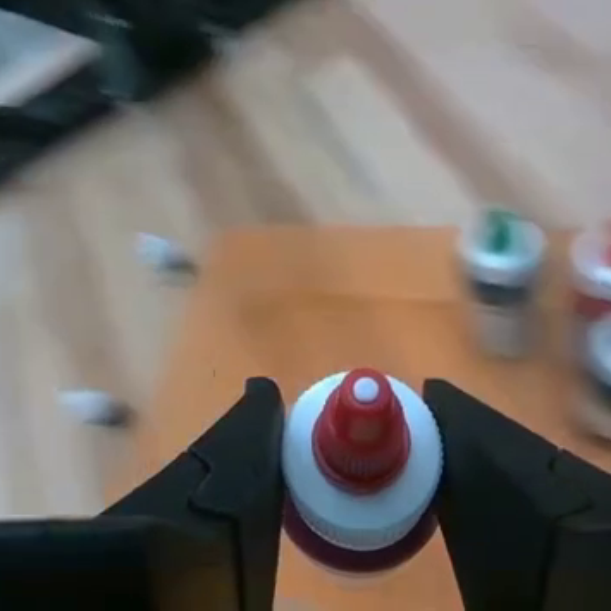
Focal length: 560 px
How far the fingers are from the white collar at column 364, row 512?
about 1.1 inches
